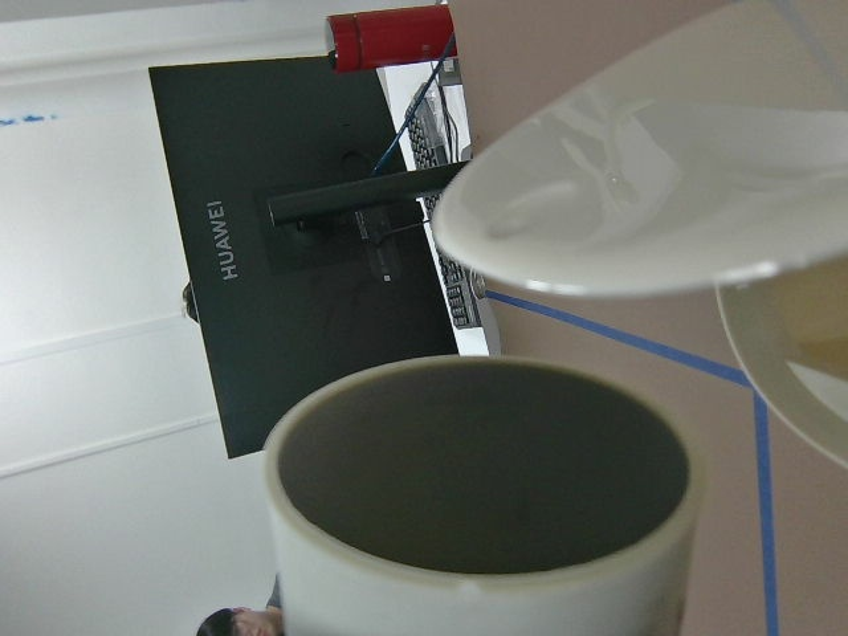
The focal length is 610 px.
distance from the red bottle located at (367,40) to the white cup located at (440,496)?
68.6 cm
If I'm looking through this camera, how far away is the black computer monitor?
78.5 cm
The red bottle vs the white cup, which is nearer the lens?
The white cup
